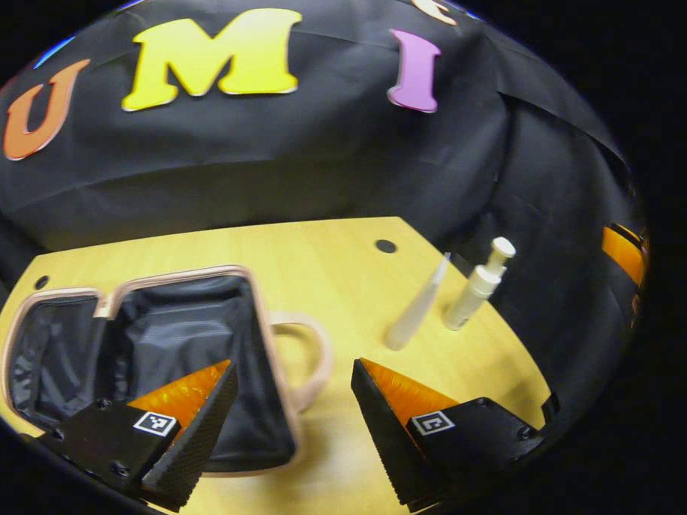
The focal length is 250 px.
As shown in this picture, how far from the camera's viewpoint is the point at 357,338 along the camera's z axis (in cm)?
32.7

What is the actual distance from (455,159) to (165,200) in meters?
0.77

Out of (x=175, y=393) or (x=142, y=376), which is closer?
(x=175, y=393)

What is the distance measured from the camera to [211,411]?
0.238 ft

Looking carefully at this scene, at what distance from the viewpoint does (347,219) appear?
0.61 meters

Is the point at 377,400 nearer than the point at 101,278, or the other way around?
the point at 377,400

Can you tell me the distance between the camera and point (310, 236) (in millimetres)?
521

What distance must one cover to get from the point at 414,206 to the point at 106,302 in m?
0.74

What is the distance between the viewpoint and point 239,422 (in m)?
0.19

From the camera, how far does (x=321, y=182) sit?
50.6cm

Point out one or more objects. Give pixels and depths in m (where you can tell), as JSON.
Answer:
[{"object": "pale wooden table", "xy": [332, 269], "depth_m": 0.442}, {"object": "white pump bottle", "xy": [481, 286], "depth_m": 0.308}, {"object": "white squeeze tube", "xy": [417, 311]}]

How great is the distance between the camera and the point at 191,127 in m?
0.31

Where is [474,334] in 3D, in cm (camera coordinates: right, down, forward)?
(24.8, 15.4, 37.2)

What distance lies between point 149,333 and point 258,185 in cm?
37.7

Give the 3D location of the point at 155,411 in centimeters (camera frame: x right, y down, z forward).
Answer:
(-7.3, 7.4, 5.4)

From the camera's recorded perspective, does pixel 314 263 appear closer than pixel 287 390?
No

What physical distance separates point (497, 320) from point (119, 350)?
653mm

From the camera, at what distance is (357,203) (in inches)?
23.13
